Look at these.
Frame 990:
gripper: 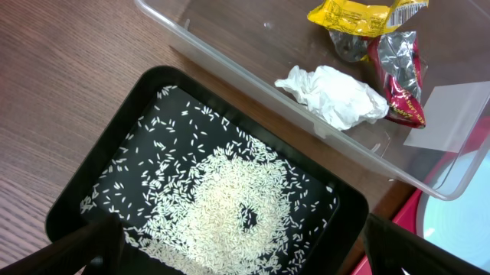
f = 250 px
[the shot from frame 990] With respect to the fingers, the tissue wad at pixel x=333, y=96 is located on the right.
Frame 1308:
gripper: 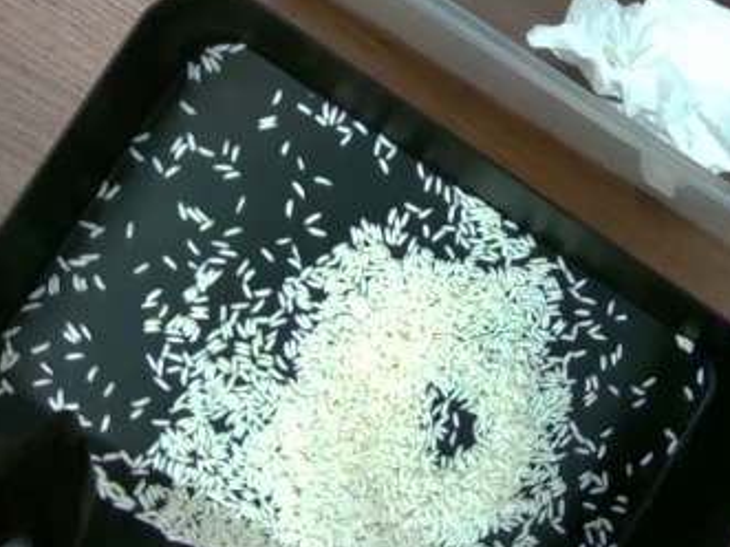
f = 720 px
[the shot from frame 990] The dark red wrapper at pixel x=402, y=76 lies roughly 9 inches from the fingertips.
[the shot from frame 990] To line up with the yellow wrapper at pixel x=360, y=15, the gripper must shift right.
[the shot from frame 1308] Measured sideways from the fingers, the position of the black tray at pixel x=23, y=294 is 6 inches left.
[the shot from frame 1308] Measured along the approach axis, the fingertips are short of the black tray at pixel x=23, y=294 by 5 inches.
